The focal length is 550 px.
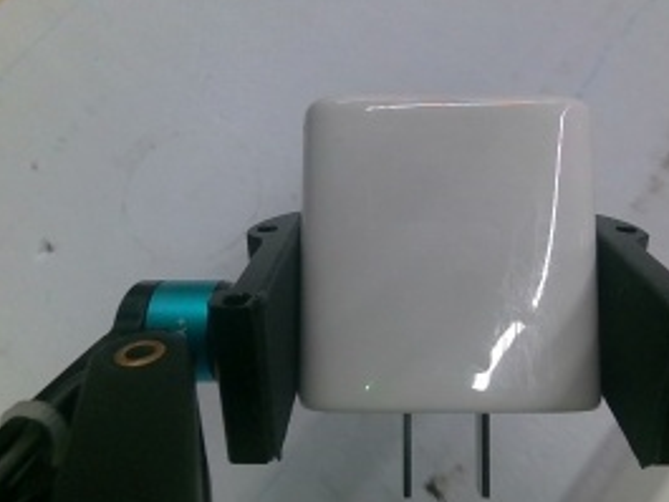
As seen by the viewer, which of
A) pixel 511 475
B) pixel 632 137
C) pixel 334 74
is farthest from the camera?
pixel 334 74

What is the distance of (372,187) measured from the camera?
0.094m

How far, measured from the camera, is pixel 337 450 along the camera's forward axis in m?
0.170

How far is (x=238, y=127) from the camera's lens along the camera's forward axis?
0.670ft

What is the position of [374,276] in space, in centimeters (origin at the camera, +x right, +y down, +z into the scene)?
(0.7, 0.4, 9.3)

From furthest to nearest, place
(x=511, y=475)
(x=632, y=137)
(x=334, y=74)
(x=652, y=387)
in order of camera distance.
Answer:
(x=334, y=74) → (x=632, y=137) → (x=511, y=475) → (x=652, y=387)

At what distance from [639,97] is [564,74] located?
0.028m

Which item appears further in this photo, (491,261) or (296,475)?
(296,475)

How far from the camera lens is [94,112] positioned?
21.5 centimetres

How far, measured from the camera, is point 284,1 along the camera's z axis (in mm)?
215

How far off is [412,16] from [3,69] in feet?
0.524

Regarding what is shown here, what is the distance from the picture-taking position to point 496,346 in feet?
0.293

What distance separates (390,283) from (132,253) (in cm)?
13.2

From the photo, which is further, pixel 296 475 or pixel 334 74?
pixel 334 74

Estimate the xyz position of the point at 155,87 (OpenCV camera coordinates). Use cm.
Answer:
(-6.7, -6.2, 21.4)

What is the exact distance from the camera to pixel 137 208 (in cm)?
20.2

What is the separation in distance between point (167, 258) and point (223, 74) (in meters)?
0.072

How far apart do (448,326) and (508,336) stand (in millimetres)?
10

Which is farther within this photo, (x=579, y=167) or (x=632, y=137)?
(x=632, y=137)

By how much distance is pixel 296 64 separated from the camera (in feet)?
0.680

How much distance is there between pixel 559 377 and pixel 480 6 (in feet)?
0.532

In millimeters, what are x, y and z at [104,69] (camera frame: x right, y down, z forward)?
(-87, -70, 219)

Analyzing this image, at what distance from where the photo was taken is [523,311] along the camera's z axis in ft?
0.292
